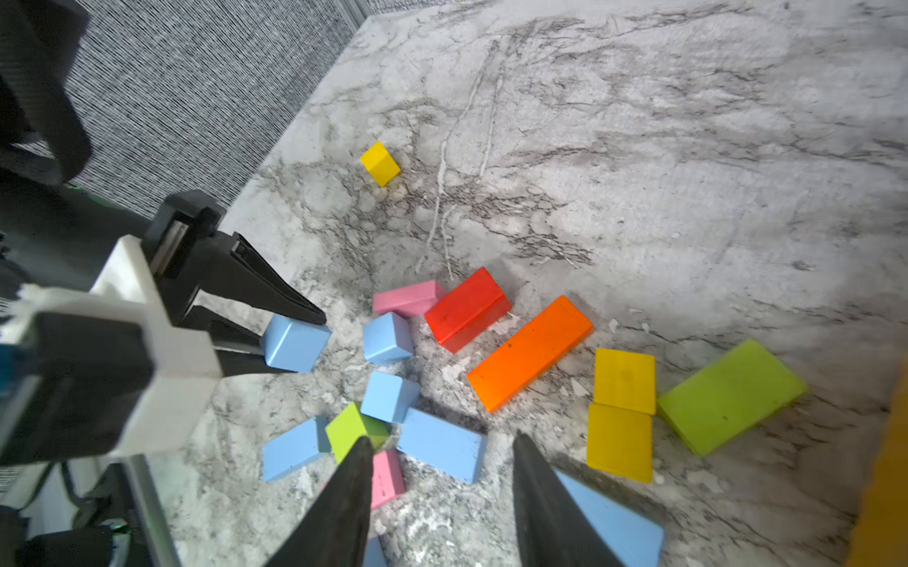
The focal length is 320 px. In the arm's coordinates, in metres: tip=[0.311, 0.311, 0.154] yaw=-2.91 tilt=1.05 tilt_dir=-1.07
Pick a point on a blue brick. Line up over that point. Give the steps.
Blue brick: pixel (442, 444)
Spot straight below the gripper: (534, 466)
Error right in the image ≈ -0.059 m
Error up in the image ≈ 0.012 m
Image right, in the arm's axes = (cos(yaw), sin(yaw)) = (cos(-2.91), sin(-2.91)) = (-0.973, -0.230)
Image up, in the arm's axes = (-sin(yaw), cos(yaw)) = (0.230, -0.973)
Move = error right × image right + error up × image up = -0.059 × (-0.973, -0.230) + 0.012 × (0.230, -0.973) = (0.060, 0.002) m
Target = tip + move = (0.311, 0.311) + (0.060, 0.002) = (0.371, 0.313) m
Distance to move = √(0.060² + 0.002²) = 0.060 m
Lined up before moving (within 0.02 m)? 0.060 ≥ 0.02, so no
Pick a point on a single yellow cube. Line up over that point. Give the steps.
Single yellow cube: pixel (379, 163)
Spot straight below the gripper: (534, 466)
Error right in the image ≈ -0.132 m
Error up in the image ≈ 0.286 m
Image right, in the arm's axes = (cos(yaw), sin(yaw)) = (cos(-2.91), sin(-2.91)) = (-0.973, -0.230)
Image up, in the arm's axes = (-sin(yaw), cos(yaw)) = (0.230, -0.973)
Move = error right × image right + error up × image up = -0.132 × (-0.973, -0.230) + 0.286 × (0.230, -0.973) = (0.194, -0.248) m
Target = tip + move = (0.311, 0.311) + (0.194, -0.248) = (0.505, 0.063) m
Distance to move = √(0.194² + (-0.248)²) = 0.315 m
Lined up before moving (within 0.02 m)? 0.315 ≥ 0.02, so no
